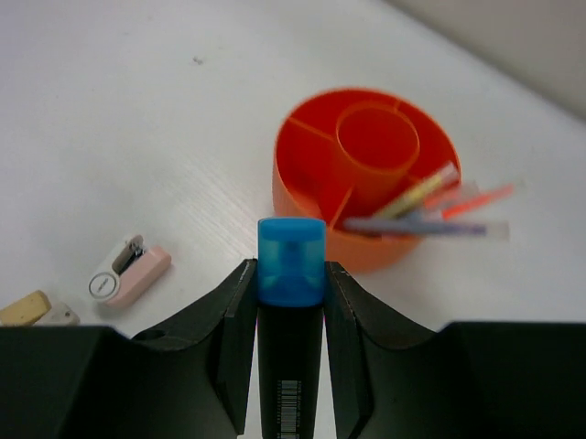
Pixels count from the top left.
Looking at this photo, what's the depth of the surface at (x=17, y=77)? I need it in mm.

The camera is 408 mm from the surface at (x=17, y=77).

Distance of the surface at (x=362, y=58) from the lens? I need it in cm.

45.7 cm or so.

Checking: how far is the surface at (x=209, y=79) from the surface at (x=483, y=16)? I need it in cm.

Somewhere around 36.6 cm.

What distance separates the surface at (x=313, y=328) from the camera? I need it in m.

The camera is 0.140 m from the surface at (x=313, y=328).

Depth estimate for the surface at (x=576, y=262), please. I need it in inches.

Close to 13.8 in.

